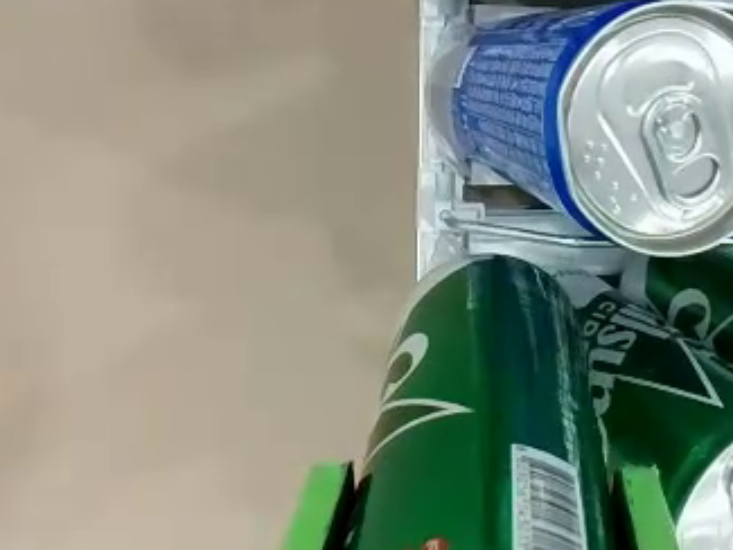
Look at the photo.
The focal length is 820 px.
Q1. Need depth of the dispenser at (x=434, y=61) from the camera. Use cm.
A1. 27.8

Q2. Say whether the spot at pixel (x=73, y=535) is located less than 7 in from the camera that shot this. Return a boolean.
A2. False

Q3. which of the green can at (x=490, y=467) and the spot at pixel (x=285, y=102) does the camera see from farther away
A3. spot at pixel (x=285, y=102)

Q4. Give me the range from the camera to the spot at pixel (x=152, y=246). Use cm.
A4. 29.2

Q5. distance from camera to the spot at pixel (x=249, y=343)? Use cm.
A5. 30.5

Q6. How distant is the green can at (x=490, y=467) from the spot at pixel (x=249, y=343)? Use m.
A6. 0.194

